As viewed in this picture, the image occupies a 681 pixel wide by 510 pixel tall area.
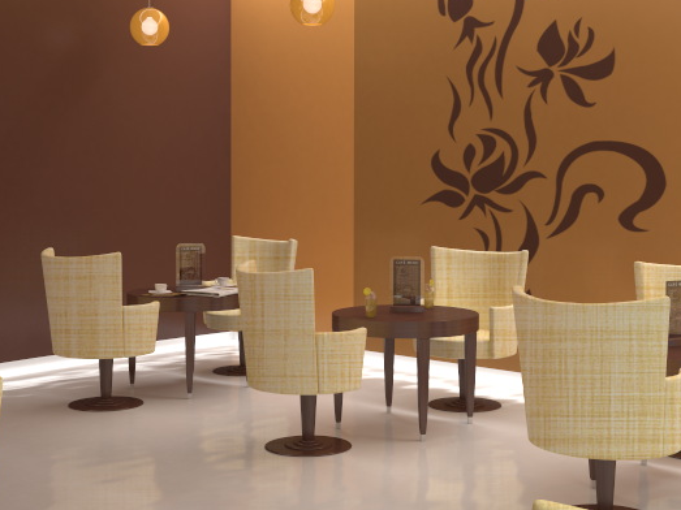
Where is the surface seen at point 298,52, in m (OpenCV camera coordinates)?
(-0.35, -1.70, 9.63)

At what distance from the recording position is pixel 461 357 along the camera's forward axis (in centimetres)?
725

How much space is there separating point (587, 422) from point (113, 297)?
3534 millimetres

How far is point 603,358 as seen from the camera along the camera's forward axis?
4593 millimetres

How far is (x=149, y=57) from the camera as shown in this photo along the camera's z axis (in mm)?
9599

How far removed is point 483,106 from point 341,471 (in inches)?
134

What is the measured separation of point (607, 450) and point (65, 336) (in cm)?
386

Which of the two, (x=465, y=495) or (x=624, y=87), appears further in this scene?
(x=624, y=87)

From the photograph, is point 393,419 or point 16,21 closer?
point 393,419

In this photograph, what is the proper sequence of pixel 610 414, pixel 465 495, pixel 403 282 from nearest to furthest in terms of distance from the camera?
pixel 610 414, pixel 465 495, pixel 403 282

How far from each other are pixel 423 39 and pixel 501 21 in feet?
2.42

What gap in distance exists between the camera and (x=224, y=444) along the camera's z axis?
649 centimetres

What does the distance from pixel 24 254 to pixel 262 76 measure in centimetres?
258

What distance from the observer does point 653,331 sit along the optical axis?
457 cm

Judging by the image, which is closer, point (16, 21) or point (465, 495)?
point (465, 495)

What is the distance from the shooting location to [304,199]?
31.7 ft

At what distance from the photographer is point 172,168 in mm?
9839

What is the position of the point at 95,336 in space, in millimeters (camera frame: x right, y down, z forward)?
(-1514, 502, 7244)

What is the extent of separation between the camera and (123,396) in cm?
790

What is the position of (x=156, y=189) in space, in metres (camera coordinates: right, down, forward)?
(-1.54, -0.55, 9.73)

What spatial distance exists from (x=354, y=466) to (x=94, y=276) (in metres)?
2.21

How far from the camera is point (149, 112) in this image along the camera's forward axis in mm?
9626

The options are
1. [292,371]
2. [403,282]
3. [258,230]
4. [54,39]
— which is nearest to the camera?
[292,371]
